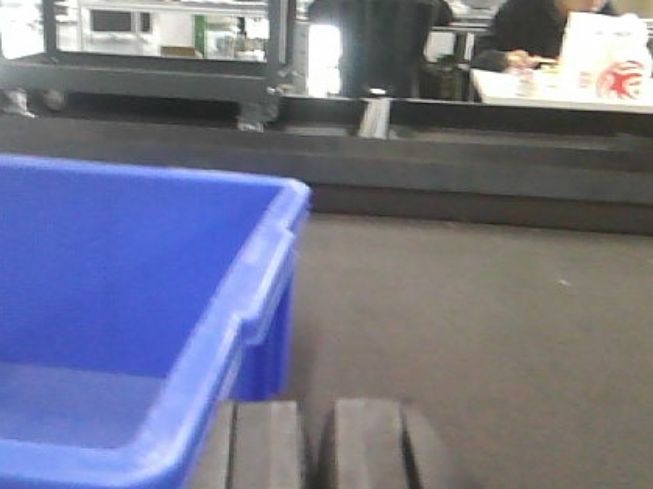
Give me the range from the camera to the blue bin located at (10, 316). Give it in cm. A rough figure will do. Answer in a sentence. The depth of the blue bin located at (10, 316) is 61 centimetres.
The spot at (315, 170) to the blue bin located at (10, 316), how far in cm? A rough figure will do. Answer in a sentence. The spot at (315, 170) and the blue bin located at (10, 316) sit about 49 centimetres from each other.
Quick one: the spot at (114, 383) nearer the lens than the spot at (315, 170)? yes
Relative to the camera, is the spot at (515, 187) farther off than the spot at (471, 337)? yes
